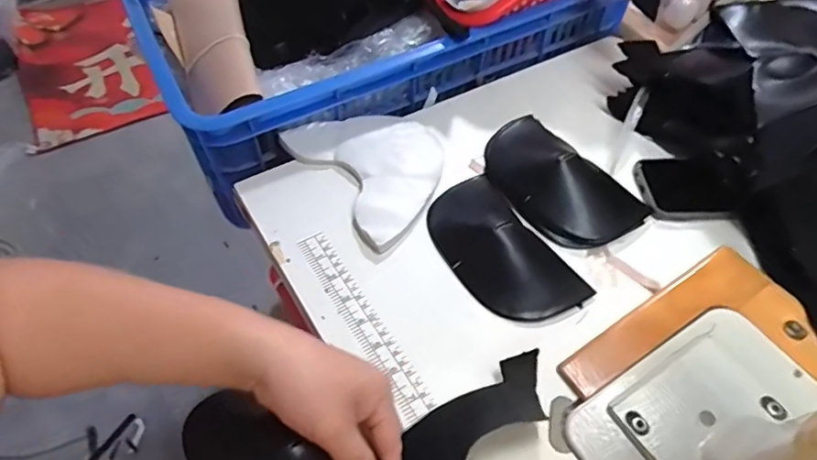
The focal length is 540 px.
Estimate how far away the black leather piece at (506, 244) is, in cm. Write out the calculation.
Edge pixels: (441, 194), (557, 315)
Real span ≈ 15.1 cm
Span in the image = sqrt((557 - 441)^2 + (315 - 194)^2) = 168 px
Depth = focal length * real span / span in the image = 540 * 15.1 / 168 = 48.5 cm
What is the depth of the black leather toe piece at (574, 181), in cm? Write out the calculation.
Edge pixels: (492, 135), (619, 238)
Real span ≈ 15.9 cm
Span in the image = sqrt((619 - 492)^2 + (238 - 135)^2) = 164 px
Depth = focal length * real span / span in the image = 540 * 15.9 / 164 = 52.4 cm
